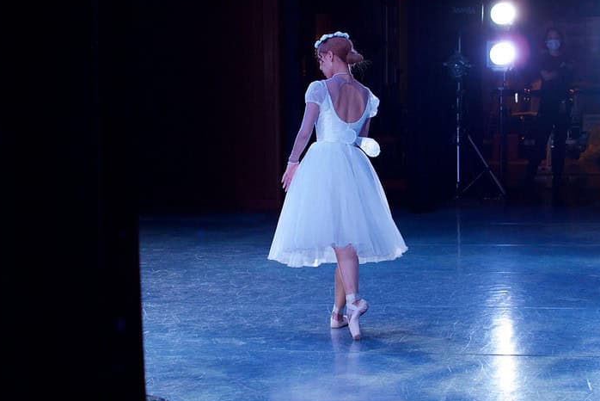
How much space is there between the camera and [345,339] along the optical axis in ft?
15.4

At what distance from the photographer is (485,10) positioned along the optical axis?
54.1 feet

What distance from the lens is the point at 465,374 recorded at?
4.00 meters

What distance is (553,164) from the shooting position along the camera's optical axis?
1187cm

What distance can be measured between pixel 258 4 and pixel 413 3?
1.54 metres

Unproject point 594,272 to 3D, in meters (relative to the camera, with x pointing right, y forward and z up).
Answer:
(1.88, 6.46, -0.46)

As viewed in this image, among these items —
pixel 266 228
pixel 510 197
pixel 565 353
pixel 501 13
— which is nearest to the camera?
pixel 565 353

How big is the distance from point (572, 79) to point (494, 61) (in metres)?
0.96

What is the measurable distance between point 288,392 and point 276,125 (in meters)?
6.48

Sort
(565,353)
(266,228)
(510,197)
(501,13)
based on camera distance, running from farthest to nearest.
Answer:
(501,13)
(510,197)
(266,228)
(565,353)

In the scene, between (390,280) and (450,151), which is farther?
(450,151)

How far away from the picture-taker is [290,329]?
4898 millimetres

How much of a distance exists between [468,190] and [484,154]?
5.95 ft

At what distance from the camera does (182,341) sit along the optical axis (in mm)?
4688

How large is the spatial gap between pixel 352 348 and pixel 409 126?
5873 mm

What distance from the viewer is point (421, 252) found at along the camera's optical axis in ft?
24.4

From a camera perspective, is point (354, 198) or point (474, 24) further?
point (474, 24)

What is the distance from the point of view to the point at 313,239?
478cm

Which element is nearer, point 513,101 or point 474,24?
point 474,24

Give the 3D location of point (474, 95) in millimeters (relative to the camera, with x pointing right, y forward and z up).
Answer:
(2147, 12507, 1299)

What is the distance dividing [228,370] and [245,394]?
1.22ft

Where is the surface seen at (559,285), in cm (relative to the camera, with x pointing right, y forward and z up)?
(153, 600, -50)

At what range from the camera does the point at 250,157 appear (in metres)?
10.2
